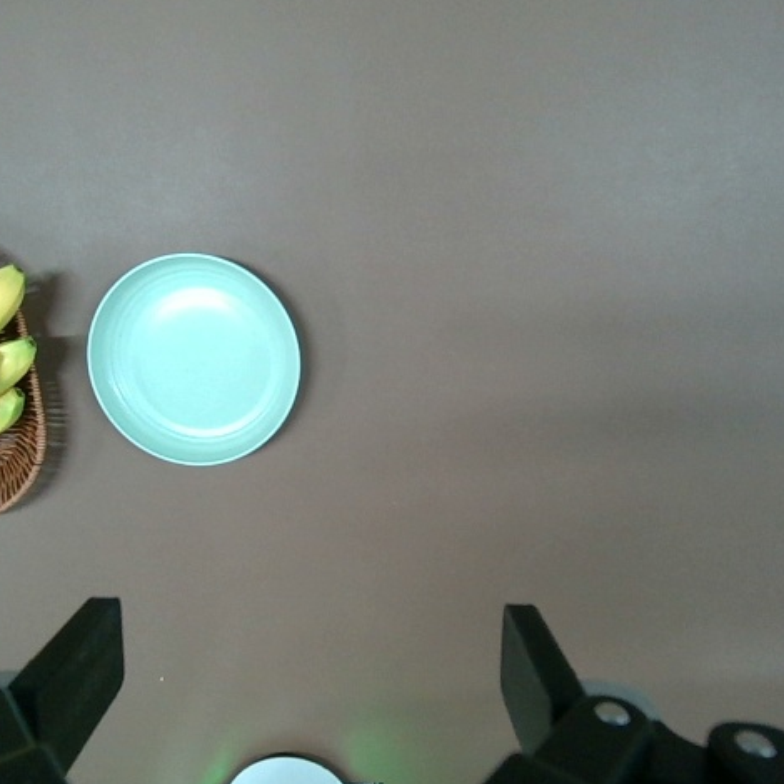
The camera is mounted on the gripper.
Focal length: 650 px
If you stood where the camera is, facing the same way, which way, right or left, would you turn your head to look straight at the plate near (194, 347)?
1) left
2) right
1)
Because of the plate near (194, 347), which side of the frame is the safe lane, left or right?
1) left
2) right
2)
